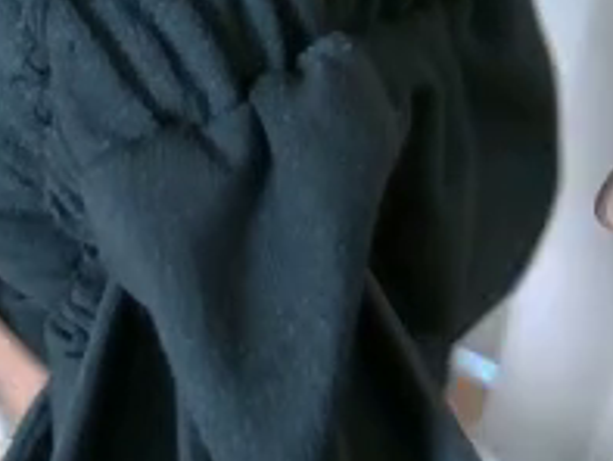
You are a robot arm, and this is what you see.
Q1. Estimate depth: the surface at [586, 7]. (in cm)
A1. Around 93.6 cm

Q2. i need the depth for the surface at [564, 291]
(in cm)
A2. Around 114.3 cm

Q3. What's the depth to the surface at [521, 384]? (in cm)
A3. Around 127.6 cm

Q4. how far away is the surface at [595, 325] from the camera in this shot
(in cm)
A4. Around 115.2 cm

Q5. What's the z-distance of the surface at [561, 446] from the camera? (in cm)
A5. Around 131.7 cm

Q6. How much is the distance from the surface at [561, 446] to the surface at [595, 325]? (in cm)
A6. Around 23.7 cm

